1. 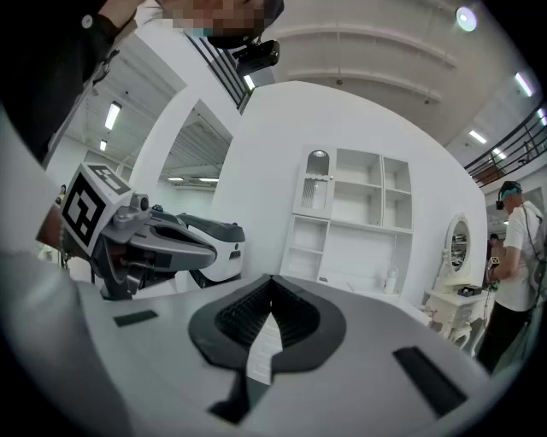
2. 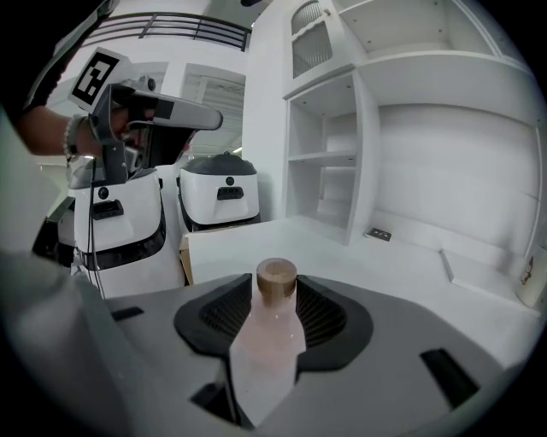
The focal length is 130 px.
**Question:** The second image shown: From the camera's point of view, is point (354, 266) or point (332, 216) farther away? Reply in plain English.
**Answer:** Point (332, 216), I'd say.

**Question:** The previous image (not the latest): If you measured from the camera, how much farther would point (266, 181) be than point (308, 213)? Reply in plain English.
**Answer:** Just about 0.48 meters.

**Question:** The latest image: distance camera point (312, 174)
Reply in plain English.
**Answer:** The camera is 0.56 meters from point (312, 174).

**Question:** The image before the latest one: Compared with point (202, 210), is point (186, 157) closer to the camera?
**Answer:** Yes

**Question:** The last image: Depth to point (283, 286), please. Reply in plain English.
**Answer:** That's 0.09 meters.

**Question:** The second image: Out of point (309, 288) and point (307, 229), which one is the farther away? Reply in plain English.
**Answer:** That's point (307, 229).

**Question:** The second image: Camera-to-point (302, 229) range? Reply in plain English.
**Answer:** It's 0.45 meters away.

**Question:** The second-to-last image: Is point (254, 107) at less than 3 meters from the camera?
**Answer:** Yes

